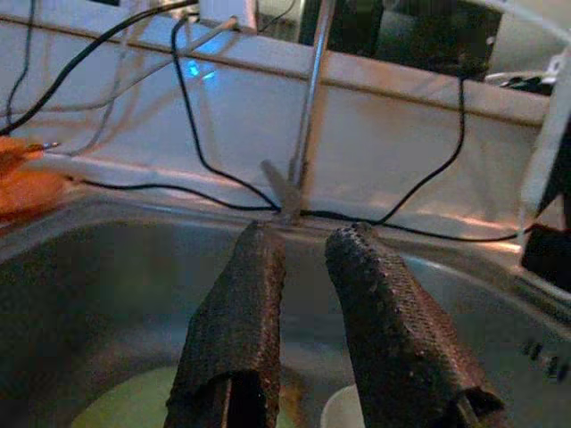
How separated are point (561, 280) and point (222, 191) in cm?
44.4

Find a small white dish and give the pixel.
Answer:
[343,410]

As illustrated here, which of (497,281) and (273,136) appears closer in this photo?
(497,281)

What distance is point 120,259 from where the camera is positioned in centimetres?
40.5

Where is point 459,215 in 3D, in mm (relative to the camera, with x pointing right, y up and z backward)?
(283, -9, -569)

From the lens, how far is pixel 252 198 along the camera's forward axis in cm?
52.0

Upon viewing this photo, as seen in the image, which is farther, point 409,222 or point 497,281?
point 409,222

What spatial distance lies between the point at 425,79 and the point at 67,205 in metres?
0.486

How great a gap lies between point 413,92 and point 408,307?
1.615ft

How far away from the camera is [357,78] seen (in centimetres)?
48.7

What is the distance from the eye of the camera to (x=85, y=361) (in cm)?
37.5

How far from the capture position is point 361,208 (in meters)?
0.549

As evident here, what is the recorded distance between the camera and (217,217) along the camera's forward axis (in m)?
0.462

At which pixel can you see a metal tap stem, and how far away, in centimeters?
(308, 107), 45.9 centimeters

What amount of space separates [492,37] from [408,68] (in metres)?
0.179

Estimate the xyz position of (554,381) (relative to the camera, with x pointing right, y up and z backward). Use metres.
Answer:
(0.241, -0.153, -0.315)

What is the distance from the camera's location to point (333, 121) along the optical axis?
20.35 inches

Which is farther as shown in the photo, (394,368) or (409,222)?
(409,222)

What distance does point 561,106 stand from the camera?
1.428ft
